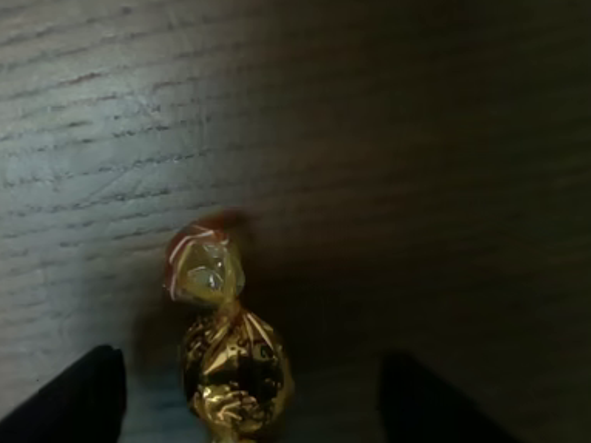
lateral move to align with the gold-wrapped candy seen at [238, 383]: Left by 0.4 cm.
